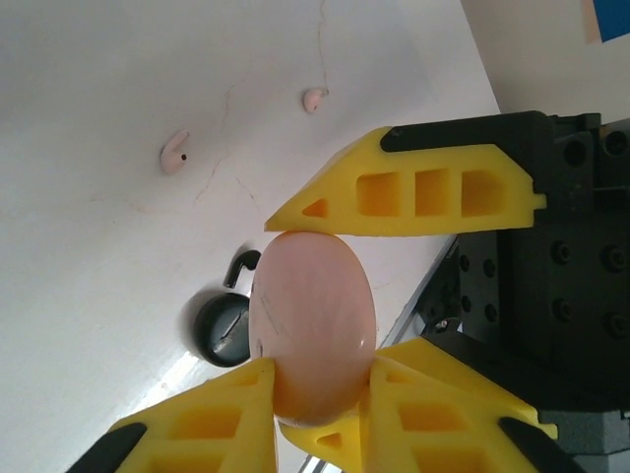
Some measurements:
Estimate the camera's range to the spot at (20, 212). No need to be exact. 20 cm
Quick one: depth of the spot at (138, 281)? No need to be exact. 24 cm
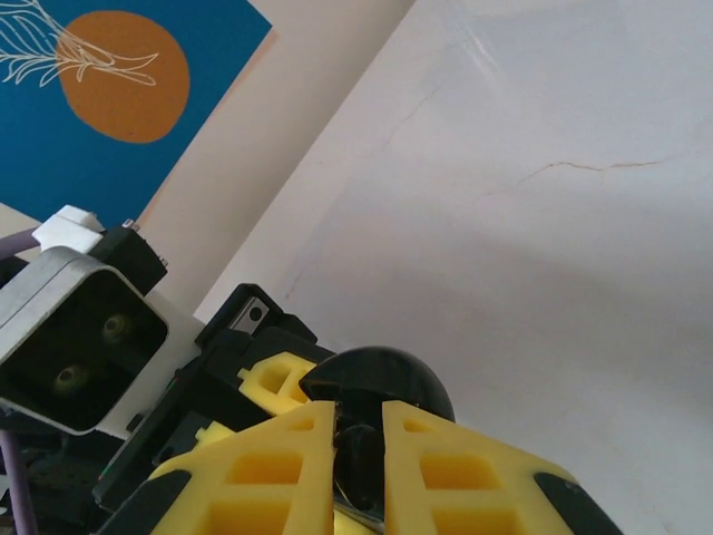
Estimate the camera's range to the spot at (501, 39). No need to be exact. 44 cm
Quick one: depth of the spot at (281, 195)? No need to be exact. 63 cm
